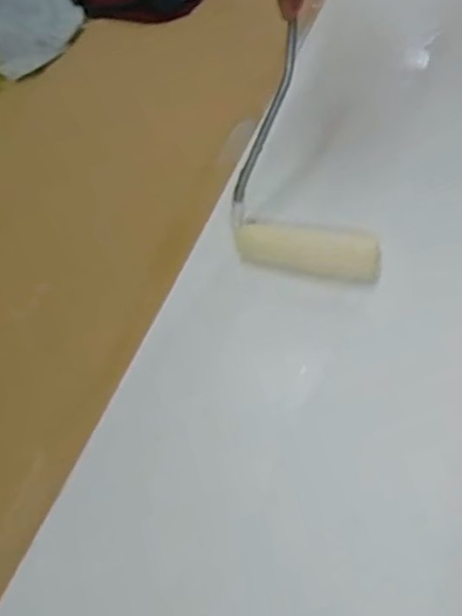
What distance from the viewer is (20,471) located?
1.235 ft

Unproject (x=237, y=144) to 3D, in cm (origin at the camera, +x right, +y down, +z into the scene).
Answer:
(0.7, -13.6, 46.3)

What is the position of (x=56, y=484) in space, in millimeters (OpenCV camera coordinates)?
(-96, 98, 372)

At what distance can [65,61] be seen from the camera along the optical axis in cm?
53.9

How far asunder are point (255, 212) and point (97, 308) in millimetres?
130

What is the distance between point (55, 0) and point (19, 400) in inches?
15.75

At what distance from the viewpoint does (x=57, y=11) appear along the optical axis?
56.2cm

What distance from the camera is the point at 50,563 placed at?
1.161 feet

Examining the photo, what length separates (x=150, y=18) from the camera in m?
0.550

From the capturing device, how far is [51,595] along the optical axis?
13.77 inches

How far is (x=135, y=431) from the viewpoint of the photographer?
15.02 inches

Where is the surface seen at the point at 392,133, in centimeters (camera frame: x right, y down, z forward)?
(14.3, -15.5, 47.8)

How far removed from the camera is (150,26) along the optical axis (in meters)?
0.546

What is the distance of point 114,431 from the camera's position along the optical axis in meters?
0.378
